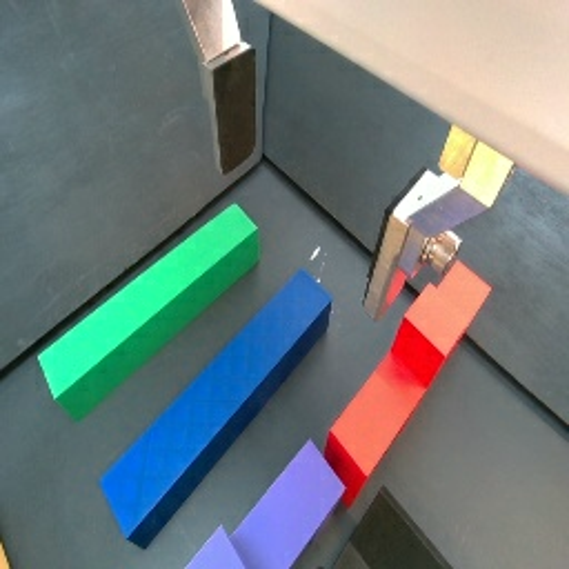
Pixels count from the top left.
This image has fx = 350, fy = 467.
Estimate the blue bar at 223,401's real width, not how big it looks in the image.
5 cm
From this vantage point, how far off is the blue bar at 223,401?
26 cm
